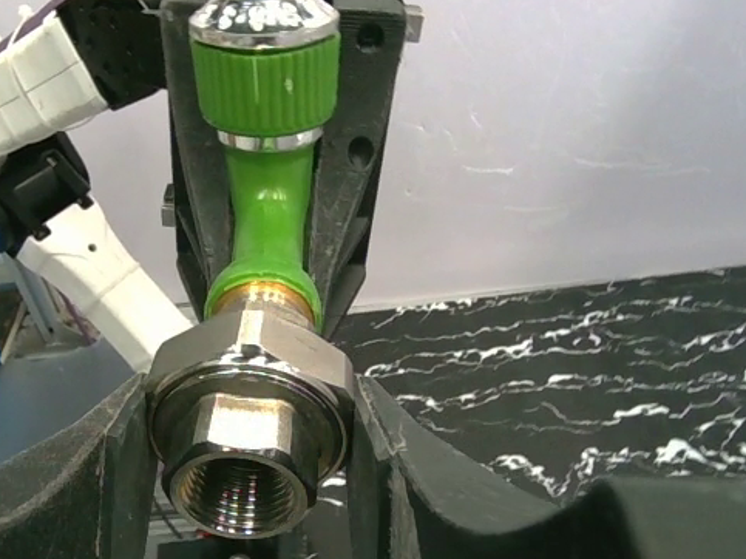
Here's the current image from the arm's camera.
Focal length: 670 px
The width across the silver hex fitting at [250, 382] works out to 4 cm.
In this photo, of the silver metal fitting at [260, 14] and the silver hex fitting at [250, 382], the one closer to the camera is the silver hex fitting.
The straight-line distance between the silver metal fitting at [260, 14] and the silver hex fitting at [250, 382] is 9 cm.
